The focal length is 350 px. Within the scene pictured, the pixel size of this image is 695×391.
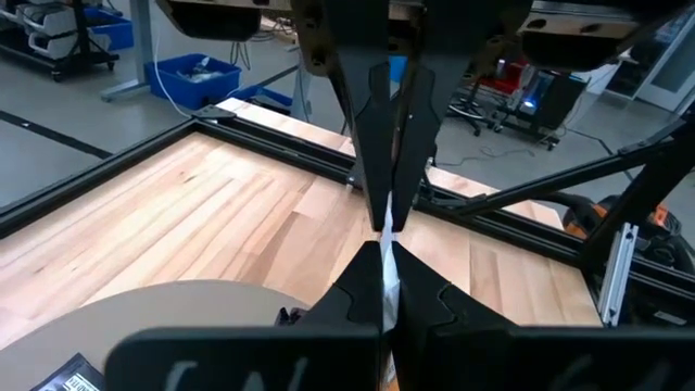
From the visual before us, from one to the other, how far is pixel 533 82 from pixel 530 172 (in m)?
1.19

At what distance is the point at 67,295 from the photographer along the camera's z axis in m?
0.34

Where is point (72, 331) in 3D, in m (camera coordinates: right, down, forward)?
(-0.253, 0.121, 0.317)

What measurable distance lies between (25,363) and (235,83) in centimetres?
265.4

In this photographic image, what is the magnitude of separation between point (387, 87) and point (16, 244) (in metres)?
0.46

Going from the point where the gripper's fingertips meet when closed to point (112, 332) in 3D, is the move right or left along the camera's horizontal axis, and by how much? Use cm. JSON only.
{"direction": "left", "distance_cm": 23.2}

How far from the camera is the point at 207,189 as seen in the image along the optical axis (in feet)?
1.73

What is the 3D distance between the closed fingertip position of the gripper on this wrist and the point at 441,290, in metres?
0.04

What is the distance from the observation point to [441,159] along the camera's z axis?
2793mm

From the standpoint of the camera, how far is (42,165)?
1.69 metres

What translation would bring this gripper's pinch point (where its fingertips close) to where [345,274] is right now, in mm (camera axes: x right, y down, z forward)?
(-11, -2, -28)

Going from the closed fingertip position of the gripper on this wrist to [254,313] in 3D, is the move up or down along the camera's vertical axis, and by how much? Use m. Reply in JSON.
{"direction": "down", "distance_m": 0.104}

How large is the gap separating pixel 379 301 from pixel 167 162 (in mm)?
572

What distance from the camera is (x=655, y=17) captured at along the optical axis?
0.12 metres

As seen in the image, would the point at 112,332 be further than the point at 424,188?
No

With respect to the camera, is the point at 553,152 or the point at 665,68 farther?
the point at 665,68

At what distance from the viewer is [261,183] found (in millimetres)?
571

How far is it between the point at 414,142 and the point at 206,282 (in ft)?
1.15

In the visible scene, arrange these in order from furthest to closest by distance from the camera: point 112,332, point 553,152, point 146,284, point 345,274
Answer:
point 553,152, point 146,284, point 112,332, point 345,274

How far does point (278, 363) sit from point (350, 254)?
455 mm

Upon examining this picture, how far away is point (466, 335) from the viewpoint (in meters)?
0.05

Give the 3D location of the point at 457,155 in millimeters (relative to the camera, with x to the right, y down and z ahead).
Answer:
(890, -355, 2914)

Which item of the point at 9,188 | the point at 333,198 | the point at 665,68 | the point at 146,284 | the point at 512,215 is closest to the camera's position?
the point at 146,284

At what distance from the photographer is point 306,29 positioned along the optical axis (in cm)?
11.8

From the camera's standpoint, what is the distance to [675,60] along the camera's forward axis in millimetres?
4505

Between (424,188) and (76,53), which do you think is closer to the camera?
(424,188)

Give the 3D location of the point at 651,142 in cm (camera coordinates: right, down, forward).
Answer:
(40.3, -7.5, 46.6)
